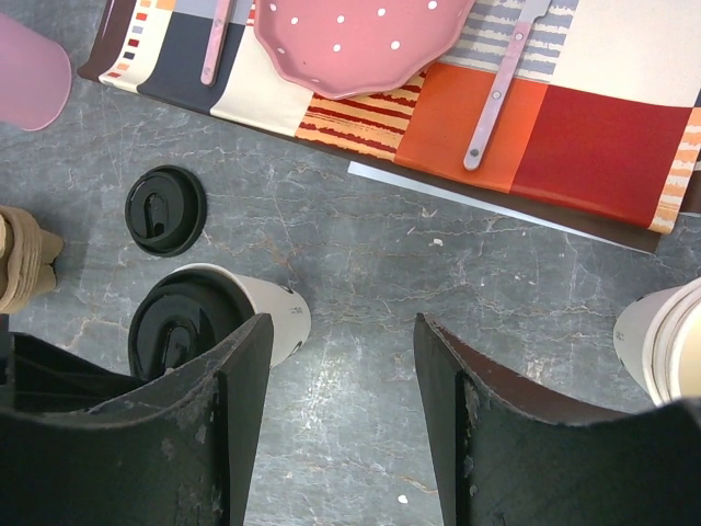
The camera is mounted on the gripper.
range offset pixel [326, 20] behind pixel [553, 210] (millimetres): 56
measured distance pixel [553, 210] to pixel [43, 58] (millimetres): 519
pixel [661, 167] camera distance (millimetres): 285
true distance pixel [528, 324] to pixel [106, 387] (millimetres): 273
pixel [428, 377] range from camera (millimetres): 124
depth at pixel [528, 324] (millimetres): 313
